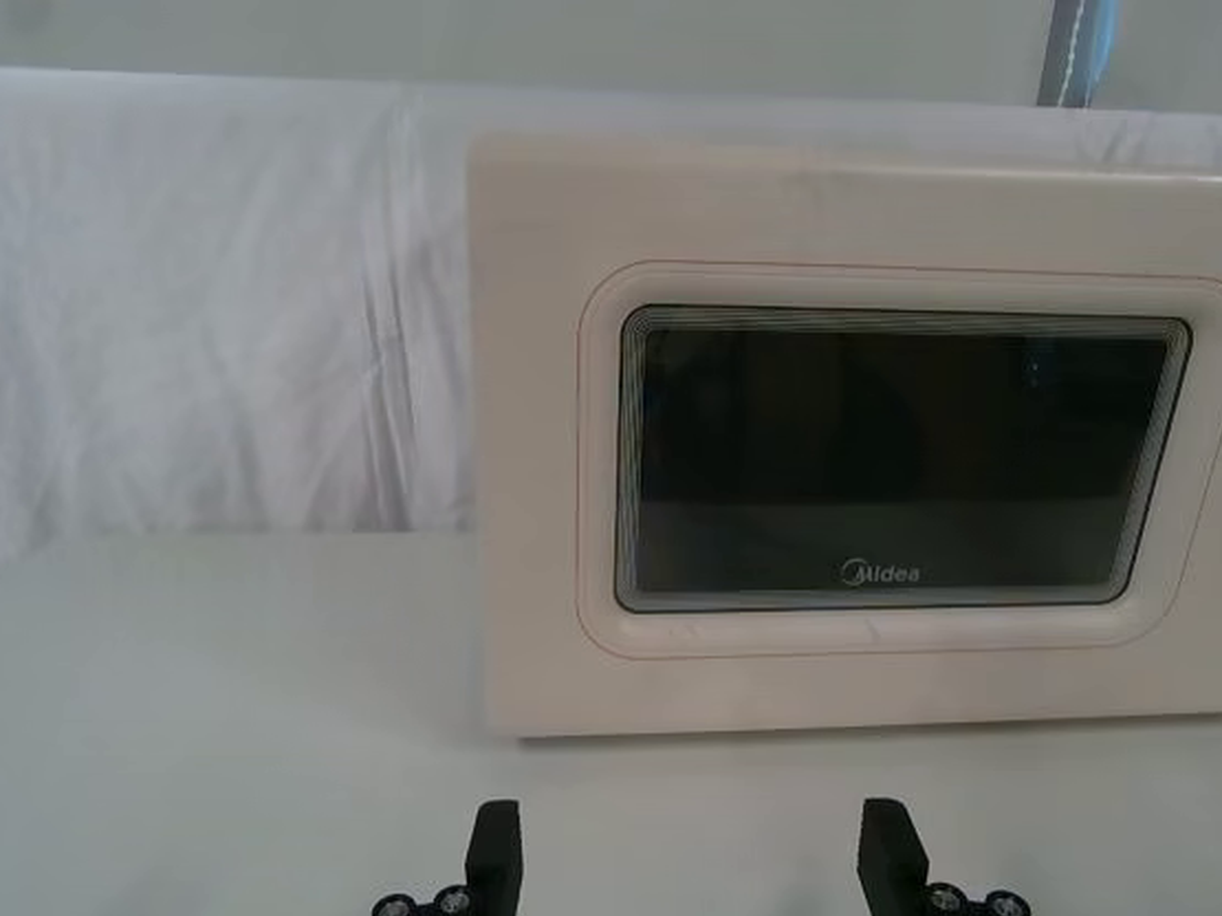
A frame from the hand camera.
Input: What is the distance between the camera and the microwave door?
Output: 35.3 centimeters.
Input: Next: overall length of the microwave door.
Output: 22.7 centimeters.
